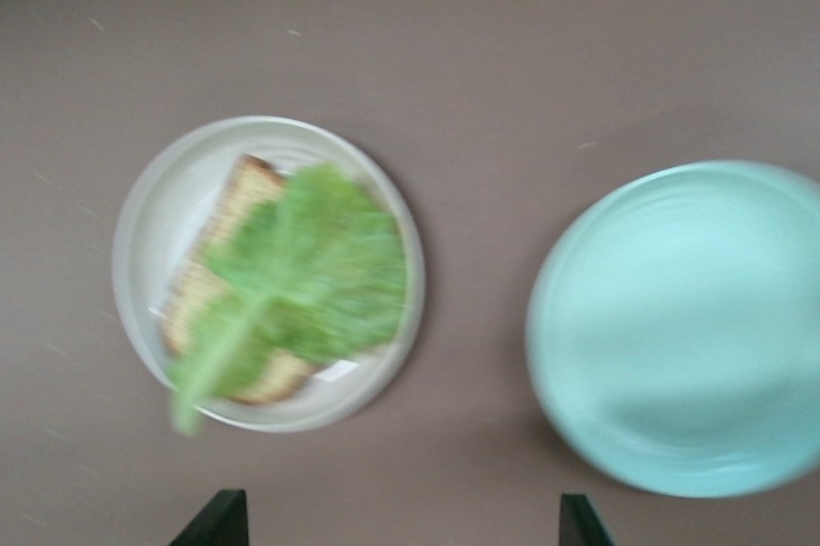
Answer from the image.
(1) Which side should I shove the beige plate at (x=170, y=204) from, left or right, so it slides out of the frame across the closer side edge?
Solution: right
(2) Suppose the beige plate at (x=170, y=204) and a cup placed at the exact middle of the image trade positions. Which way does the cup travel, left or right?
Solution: left
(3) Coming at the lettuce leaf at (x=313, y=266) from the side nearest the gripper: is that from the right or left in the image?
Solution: right
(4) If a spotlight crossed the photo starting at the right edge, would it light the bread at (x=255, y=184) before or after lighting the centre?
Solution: after
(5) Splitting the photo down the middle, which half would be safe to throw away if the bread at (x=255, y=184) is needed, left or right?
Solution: right
